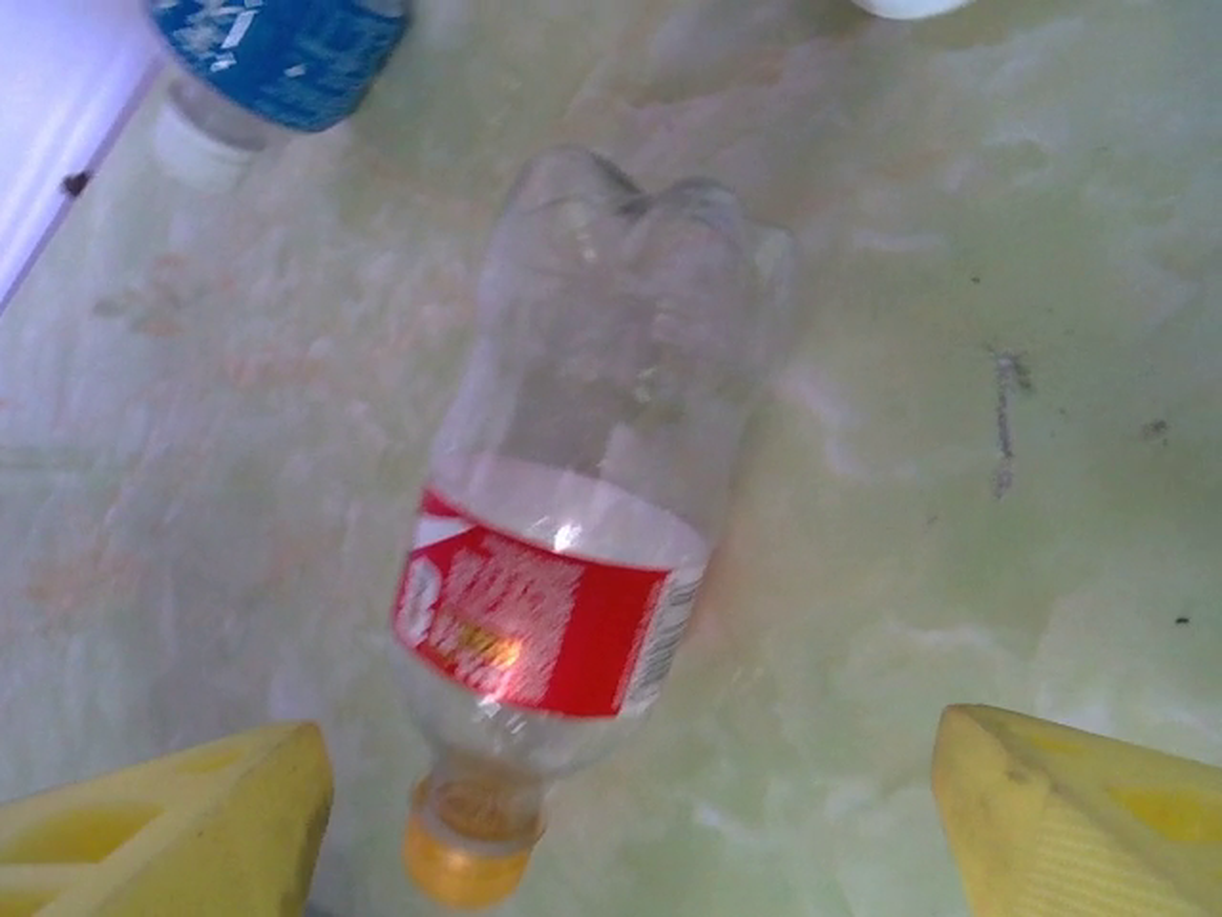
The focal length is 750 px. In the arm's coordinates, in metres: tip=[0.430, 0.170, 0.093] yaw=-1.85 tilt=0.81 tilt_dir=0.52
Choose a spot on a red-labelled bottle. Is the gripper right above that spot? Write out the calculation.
Red-labelled bottle: at (573, 554)
Spot straight below the gripper: (853, 659)
Offset right in the image ≈ -0.028 m
Offset up in the image ≈ 0.023 m
Image right, in the arm's axes = (cos(yaw), sin(yaw)) = (cos(-1.85), sin(-1.85)) = (-0.276, -0.961)
Image up, in the arm's axes = (-sin(yaw), cos(yaw)) = (0.961, -0.276)
Move = offset right · image right + offset up · image up = -0.028 · (-0.276, -0.961) + 0.023 · (0.961, -0.276) = (0.030, 0.021) m
Goal = tip + move = (0.430, 0.170) + (0.030, 0.021) = (0.460, 0.191) m
Length of the move = √(0.030² + 0.021²) = 0.037 m
Lined up (within 0.02 m)? 0.037 ≥ 0.02, so no
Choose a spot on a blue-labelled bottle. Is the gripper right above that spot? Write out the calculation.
Blue-labelled bottle: at (268, 58)
Spot straight below the gripper: (853, 659)
Offset right in the image ≈ -0.145 m
Offset up in the image ≈ 0.168 m
Image right, in the arm's axes = (cos(yaw), sin(yaw)) = (cos(-1.85), sin(-1.85)) = (-0.276, -0.961)
Image up, in the arm's axes = (-sin(yaw), cos(yaw)) = (0.961, -0.276)
Move = offset right · image right + offset up · image up = -0.145 · (-0.276, -0.961) + 0.168 · (0.961, -0.276) = (0.201, 0.093) m
Goal = tip + move = (0.430, 0.170) + (0.201, 0.093) = (0.631, 0.263) m
Length of the move = √(0.201² + 0.093²) = 0.221 m
Lined up (within 0.02 m)? 0.221 ≥ 0.02, so no
